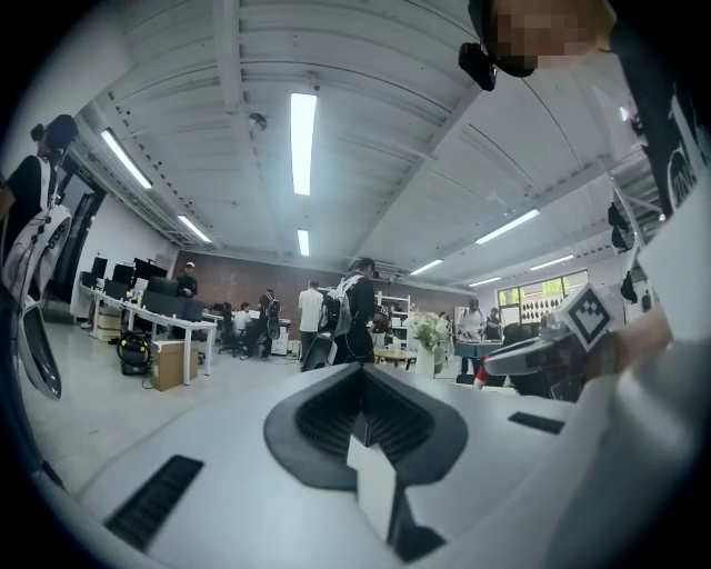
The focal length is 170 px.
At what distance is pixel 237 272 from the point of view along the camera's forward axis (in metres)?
4.117

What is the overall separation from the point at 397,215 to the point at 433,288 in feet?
10.250

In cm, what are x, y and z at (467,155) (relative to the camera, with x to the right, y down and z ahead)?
(127.8, -150.5, 146.5)

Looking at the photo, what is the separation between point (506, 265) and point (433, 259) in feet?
8.336

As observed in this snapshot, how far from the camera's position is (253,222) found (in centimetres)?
319.3

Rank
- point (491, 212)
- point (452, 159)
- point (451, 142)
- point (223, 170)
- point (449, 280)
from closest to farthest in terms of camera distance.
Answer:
point (451, 142) → point (452, 159) → point (223, 170) → point (491, 212) → point (449, 280)

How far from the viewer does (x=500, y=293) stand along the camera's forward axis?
16.174 ft

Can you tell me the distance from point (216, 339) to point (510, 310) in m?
9.371

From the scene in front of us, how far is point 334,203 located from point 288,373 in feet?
10.037

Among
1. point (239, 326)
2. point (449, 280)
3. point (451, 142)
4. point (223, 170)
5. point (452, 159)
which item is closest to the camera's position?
point (451, 142)

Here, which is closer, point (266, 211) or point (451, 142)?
point (451, 142)

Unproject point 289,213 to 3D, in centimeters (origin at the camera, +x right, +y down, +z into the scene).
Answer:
(-130.4, -133.4, 294.3)

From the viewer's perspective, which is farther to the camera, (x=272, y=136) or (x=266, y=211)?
(x=266, y=211)

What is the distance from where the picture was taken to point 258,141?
146.6 cm

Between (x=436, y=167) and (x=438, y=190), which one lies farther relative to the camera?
(x=438, y=190)

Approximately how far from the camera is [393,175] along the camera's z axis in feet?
6.500

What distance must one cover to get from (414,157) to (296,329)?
447.9 centimetres

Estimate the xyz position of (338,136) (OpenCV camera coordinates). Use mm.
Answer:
(-212, -1613, 1478)

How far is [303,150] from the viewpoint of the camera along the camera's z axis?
1289mm

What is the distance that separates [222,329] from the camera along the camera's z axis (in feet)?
10.631

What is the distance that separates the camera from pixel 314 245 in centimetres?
420.2

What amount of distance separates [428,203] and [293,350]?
4397 millimetres

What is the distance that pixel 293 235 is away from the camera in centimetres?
372.0
